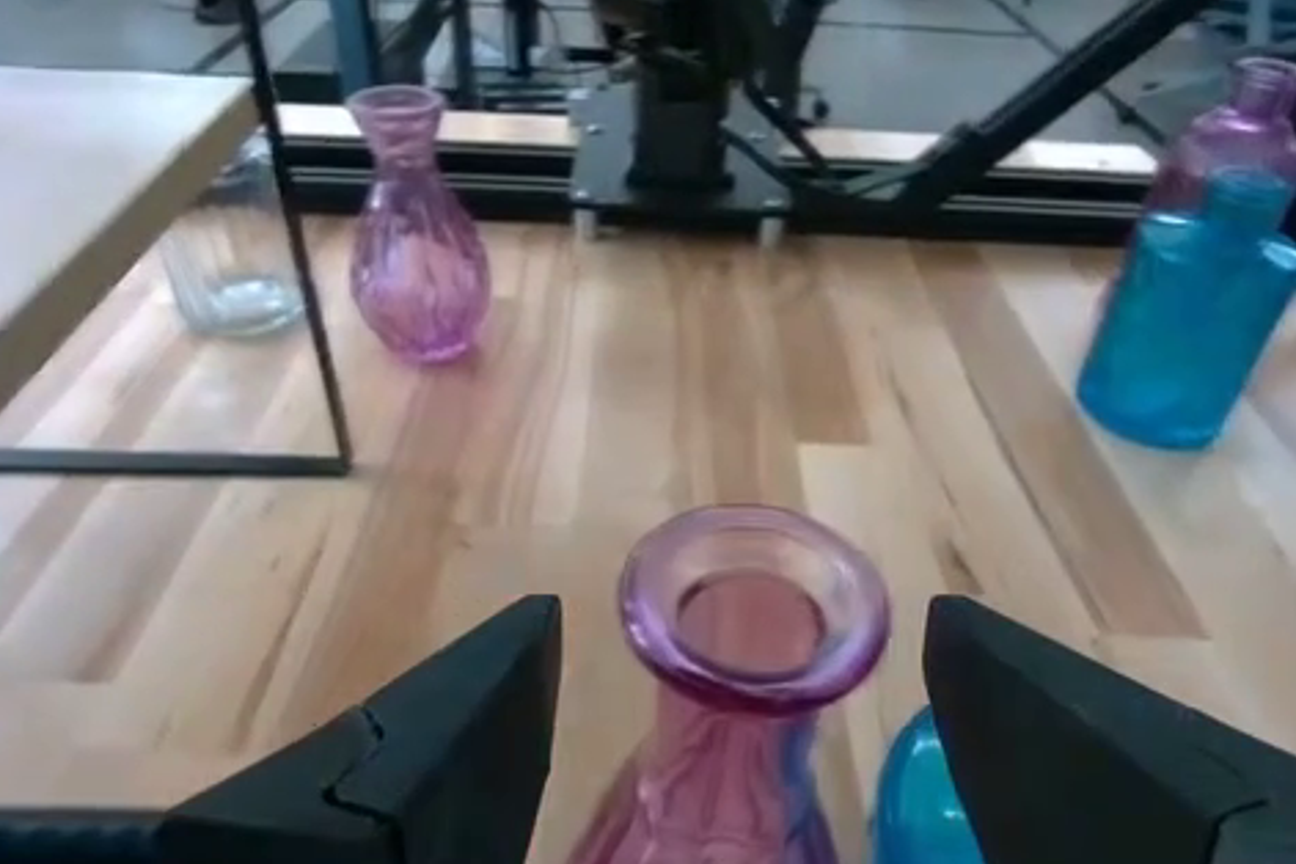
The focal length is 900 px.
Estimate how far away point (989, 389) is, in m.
0.41
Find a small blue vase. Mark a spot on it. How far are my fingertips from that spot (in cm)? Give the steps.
Where the fingertips would meet: pixel (757, 637), depth ≈ 11.0 cm
Small blue vase: pixel (1214, 268), depth ≈ 35.3 cm
Ahead = object depth − fingertip depth = 35.3 − 11.0 = 24.3 cm
Right of the fingertips ≈ 20.6 cm
Down from the fingertips ≈ -10.4 cm
Total distance = √(ahead² + right² + down²) = √(24.3² + 20.6² + (-10.4)²) = 33.5 cm
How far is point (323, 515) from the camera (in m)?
0.33
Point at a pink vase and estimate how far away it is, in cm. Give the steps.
Pixel: (422, 271)
Edge pixels: (416, 86), (421, 361)
Size in pixels = √((421 − 416)² + (361 − 86)²) = 275 px
Physical size ≈ 11.4 cm
Depth = focal length × physical size / size in pixels = 900 × 11.4 / 275 = 37.3 cm
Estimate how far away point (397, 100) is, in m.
0.36
